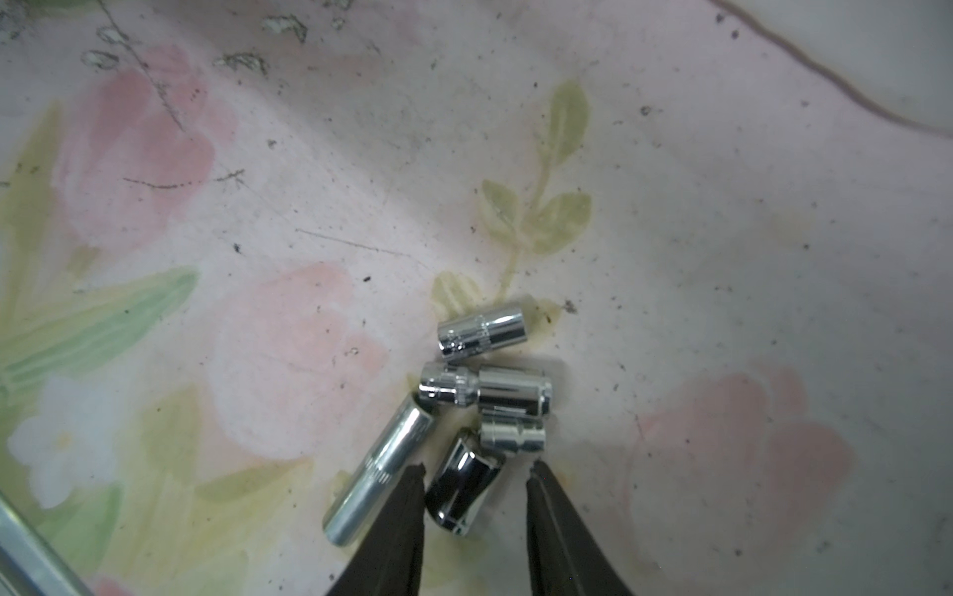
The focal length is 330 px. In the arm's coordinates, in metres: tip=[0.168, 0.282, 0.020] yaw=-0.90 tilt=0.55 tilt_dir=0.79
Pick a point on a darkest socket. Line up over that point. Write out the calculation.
Darkest socket: pixel (460, 490)
Spot straight below the gripper: (473, 484)
Offset right in the picture ≈ -0.003 m
Offset up in the picture ≈ 0.000 m
Picture right, in the arm's axes = (cos(yaw), sin(yaw)) = (cos(-0.90), sin(-0.90)) = (0.622, -0.783)
Picture up, in the arm's axes = (-sin(yaw), cos(yaw)) = (0.783, 0.622)
Move = offset right · picture right + offset up · picture up = -0.003 · (0.622, -0.783) + 0.000 · (0.783, 0.622) = (-0.002, 0.002) m
Target = tip + move = (0.168, 0.282) + (-0.002, 0.002) = (0.166, 0.284) m
Distance to move = √((-0.002)² + 0.002²) = 0.003 m
Lined up to begin with (within 0.02 m)? 0.003 < 0.02, so yes
